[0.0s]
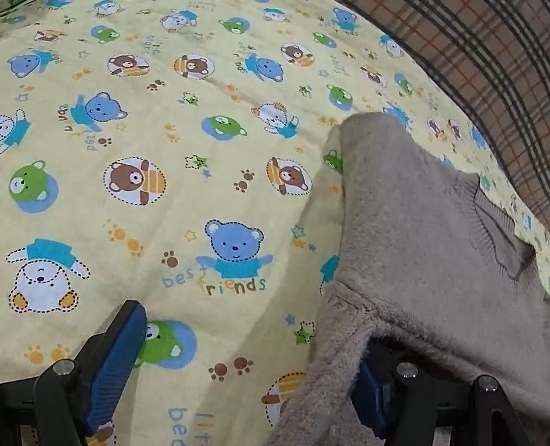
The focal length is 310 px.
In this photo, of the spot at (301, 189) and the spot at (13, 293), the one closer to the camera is the spot at (13, 293).
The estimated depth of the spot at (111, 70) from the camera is 176 mm.
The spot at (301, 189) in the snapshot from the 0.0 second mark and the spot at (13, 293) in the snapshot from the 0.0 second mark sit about 169 mm from each other.
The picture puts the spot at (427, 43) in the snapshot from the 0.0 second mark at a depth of 320 mm.
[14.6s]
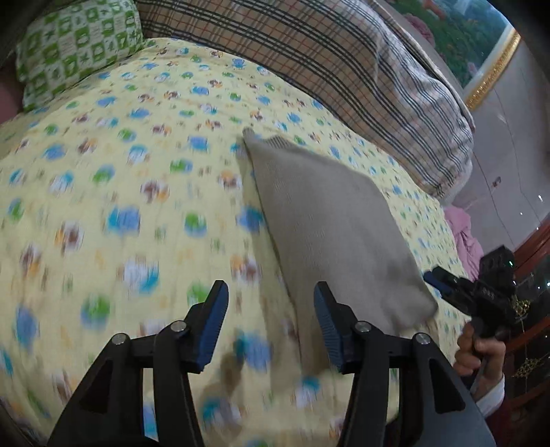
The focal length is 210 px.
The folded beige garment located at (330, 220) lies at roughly 220 mm from the camera.
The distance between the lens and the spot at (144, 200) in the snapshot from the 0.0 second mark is 138 mm.
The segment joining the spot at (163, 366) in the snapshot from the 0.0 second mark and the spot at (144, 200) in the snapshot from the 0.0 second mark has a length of 78 mm.
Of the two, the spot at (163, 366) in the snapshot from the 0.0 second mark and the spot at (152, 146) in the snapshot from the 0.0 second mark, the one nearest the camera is the spot at (163, 366) in the snapshot from the 0.0 second mark.
